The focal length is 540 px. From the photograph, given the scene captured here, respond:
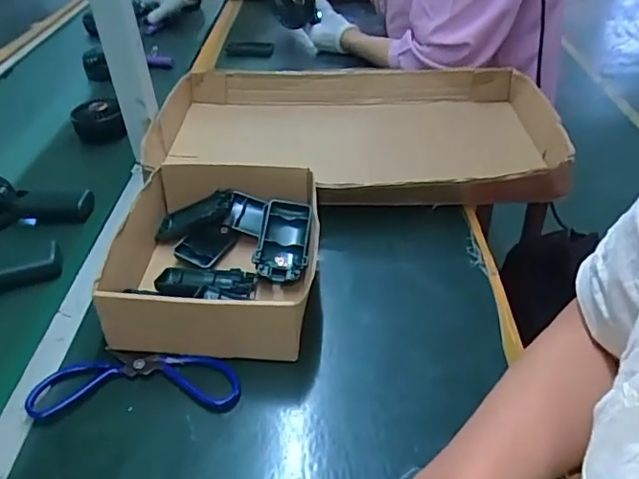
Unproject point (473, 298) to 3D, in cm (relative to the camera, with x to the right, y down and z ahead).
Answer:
(14.7, 5.6, 52.4)

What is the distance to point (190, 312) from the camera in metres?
0.427

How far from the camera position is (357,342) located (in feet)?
1.599

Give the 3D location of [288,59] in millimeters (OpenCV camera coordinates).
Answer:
(-62, -357, 1066)

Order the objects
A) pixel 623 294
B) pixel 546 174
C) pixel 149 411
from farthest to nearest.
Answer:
pixel 546 174, pixel 149 411, pixel 623 294

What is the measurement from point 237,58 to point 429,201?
1.789 feet

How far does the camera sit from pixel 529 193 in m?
0.626

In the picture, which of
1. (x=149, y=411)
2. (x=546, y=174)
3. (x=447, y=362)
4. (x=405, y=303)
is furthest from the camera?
(x=546, y=174)

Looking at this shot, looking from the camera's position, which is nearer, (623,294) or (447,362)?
(623,294)

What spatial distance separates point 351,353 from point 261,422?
0.335ft

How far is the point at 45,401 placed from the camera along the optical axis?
423 mm

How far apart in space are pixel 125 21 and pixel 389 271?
16.38 inches

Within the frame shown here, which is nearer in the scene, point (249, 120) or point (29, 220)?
point (29, 220)

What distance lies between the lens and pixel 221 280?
52.7cm

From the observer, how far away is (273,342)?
45.0cm

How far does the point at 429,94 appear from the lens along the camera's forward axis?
85.0 centimetres

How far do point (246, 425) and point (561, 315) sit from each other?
0.865 ft

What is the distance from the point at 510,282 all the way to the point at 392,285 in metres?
0.362

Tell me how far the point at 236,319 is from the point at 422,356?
0.168 metres

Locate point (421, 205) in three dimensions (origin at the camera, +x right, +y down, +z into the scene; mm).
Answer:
(119, -40, 640)

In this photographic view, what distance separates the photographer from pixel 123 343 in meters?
0.459

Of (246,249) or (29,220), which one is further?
(29,220)

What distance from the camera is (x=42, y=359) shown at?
46.5cm
